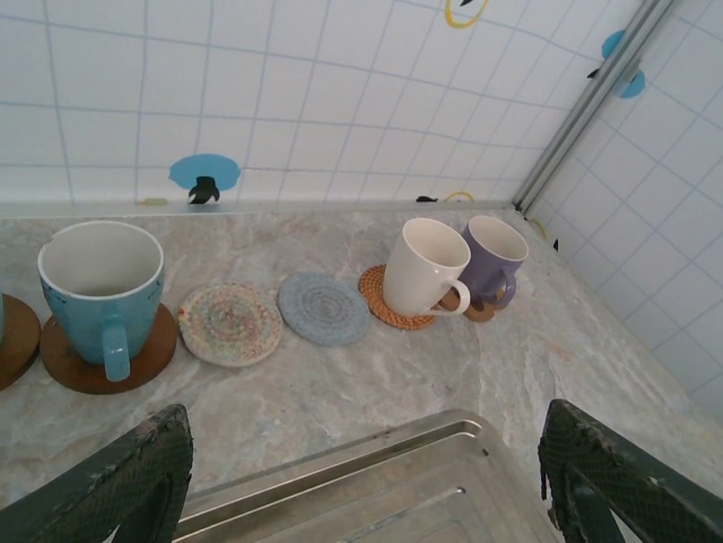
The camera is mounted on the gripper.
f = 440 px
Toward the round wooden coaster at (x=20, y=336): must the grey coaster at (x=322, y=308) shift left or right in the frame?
left
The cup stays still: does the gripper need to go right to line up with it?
no
